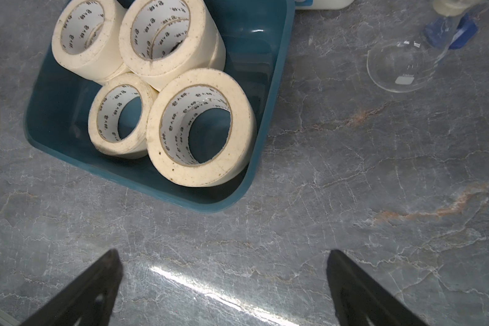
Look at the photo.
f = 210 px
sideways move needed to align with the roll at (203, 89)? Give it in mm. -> left by 20 mm
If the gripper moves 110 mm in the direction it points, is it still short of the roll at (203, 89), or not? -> yes
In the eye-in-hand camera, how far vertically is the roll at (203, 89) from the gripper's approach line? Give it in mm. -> up by 36 mm
